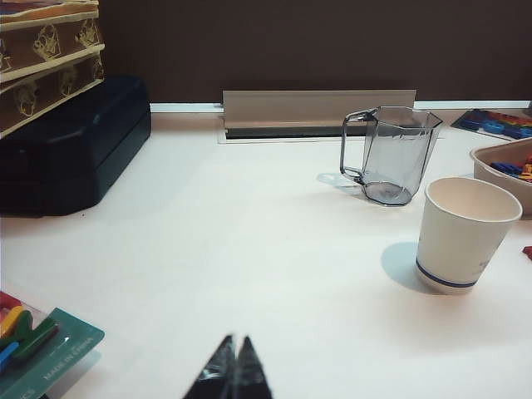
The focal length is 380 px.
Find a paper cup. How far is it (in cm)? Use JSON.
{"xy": [465, 237], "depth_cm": 29.5}
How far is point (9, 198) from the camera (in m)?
0.399
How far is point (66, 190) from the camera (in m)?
0.402
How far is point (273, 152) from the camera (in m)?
0.584
